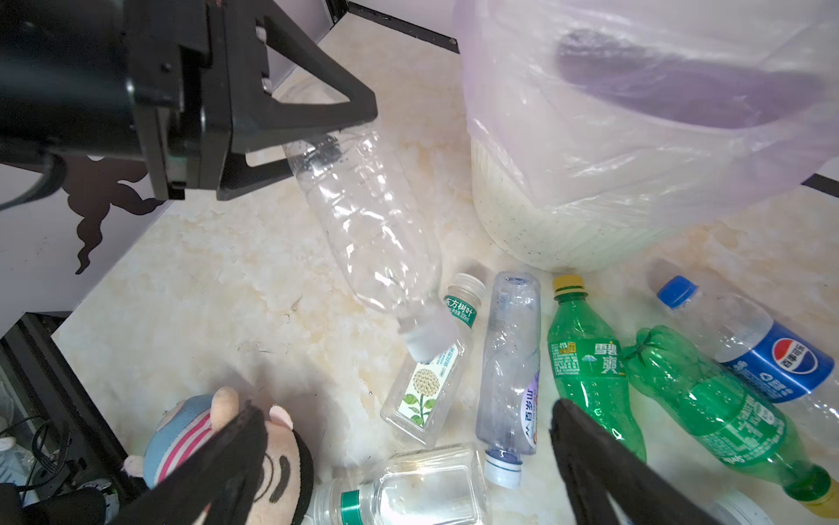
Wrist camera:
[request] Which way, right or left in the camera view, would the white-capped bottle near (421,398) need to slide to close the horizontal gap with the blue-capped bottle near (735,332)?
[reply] right
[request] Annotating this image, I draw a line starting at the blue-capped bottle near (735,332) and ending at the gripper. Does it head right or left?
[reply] left
